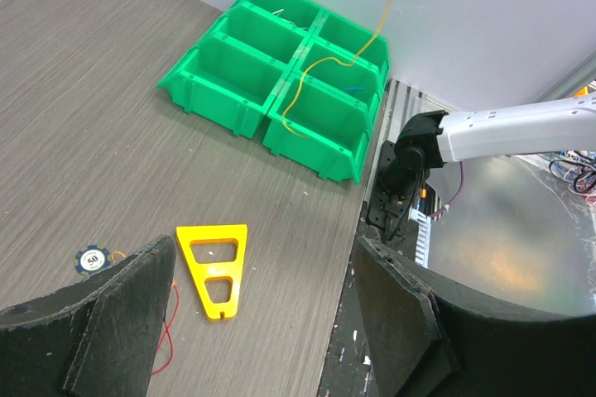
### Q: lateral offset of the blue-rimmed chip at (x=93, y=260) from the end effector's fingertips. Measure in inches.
8.6 inches left

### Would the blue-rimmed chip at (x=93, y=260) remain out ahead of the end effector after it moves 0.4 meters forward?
no

